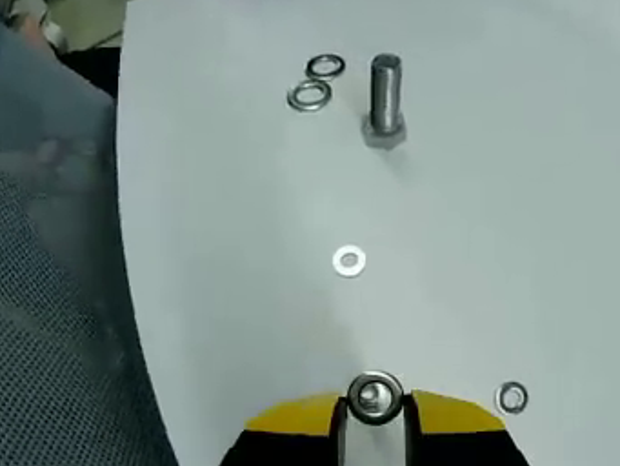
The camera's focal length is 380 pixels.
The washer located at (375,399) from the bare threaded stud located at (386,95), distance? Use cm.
18.2 cm
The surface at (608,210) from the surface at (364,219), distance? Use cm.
18.5 cm
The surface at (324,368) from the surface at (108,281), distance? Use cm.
17.8 cm
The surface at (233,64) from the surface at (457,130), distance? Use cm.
21.8 cm
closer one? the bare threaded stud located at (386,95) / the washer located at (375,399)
the washer
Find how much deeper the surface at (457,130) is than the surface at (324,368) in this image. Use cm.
6.5 cm
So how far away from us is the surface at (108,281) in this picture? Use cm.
26.5 cm
